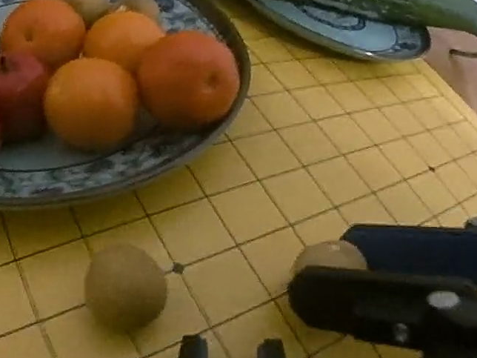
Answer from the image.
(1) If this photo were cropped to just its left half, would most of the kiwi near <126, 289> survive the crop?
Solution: yes
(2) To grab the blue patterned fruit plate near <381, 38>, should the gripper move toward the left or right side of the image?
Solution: right
